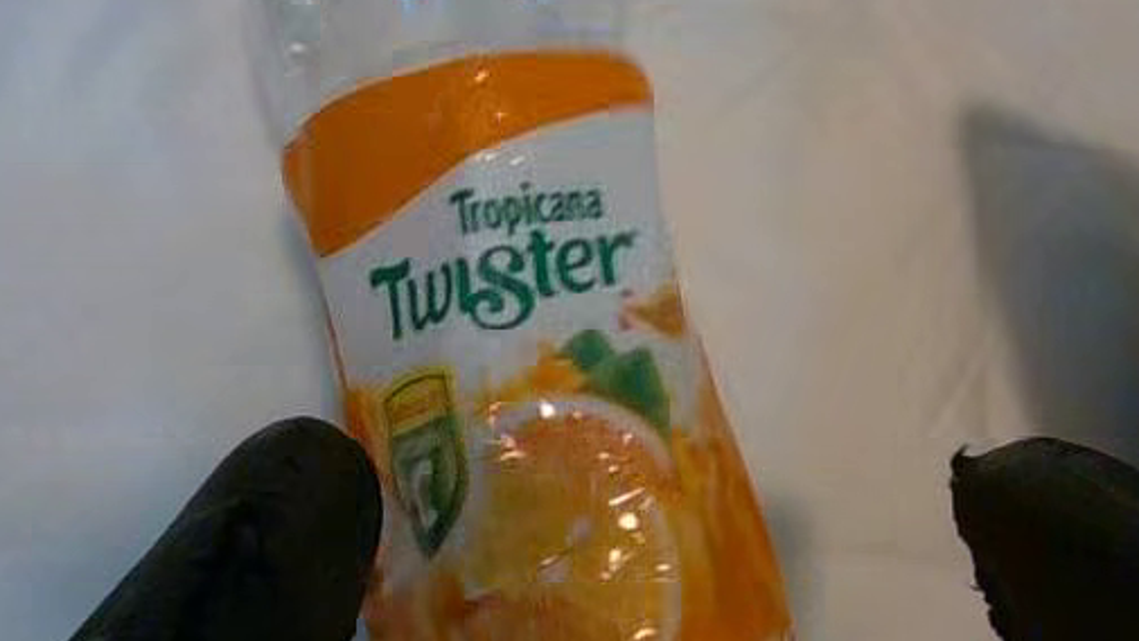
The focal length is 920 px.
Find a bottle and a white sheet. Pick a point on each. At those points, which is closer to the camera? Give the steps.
Bottle: pixel (580, 633), depth ~ 11.5 cm
White sheet: pixel (903, 53), depth ~ 20.5 cm
Comparison: 11.5 < 20.5
Closer: bottle
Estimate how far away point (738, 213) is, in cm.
18.3
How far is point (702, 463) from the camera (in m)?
0.13
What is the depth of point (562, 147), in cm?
12.5
